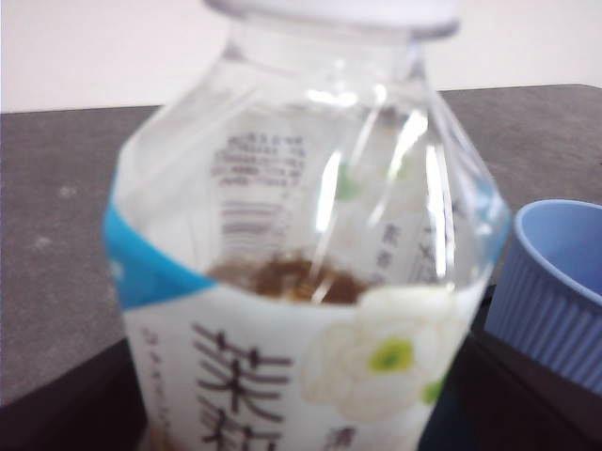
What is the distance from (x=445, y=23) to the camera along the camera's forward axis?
2.153 feet

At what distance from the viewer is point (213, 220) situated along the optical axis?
0.274m

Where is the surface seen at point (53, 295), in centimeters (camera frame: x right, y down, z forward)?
(-16.3, 4.4, 27.5)

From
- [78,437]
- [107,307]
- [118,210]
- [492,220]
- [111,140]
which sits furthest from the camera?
[111,140]

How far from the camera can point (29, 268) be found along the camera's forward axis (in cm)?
29.3

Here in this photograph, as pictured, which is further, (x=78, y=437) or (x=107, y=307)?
(x=107, y=307)

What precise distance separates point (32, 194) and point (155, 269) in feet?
1.266

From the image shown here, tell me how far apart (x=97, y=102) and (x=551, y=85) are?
81.1 cm

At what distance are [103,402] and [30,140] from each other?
45.8cm

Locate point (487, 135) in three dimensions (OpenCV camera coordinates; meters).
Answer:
(0.245, -0.124, 0.587)

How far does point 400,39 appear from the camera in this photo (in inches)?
25.30

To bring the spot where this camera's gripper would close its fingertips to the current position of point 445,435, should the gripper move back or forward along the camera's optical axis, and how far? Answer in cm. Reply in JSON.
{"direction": "forward", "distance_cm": 9.1}

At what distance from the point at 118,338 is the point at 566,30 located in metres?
0.872

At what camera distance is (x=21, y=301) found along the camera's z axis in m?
0.268

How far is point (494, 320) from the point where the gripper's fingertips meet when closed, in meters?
0.110

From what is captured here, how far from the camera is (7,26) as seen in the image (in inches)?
17.27

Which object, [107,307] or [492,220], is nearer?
[107,307]

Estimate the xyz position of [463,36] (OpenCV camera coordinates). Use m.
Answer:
(0.246, -0.302, 0.681)

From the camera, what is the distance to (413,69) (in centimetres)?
67.9

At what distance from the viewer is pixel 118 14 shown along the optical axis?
1.558 ft

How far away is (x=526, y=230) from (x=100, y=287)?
254 mm

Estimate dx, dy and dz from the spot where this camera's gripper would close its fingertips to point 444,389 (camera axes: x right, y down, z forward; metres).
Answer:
(0.074, 0.061, 0.114)

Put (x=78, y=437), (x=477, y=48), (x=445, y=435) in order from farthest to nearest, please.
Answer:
1. (x=477, y=48)
2. (x=445, y=435)
3. (x=78, y=437)

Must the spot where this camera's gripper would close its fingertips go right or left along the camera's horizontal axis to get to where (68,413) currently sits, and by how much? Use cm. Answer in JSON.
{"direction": "left", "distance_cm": 4.5}

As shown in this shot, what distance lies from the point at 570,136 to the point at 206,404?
0.689 metres

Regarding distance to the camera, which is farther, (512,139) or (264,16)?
(512,139)

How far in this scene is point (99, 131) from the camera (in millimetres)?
486
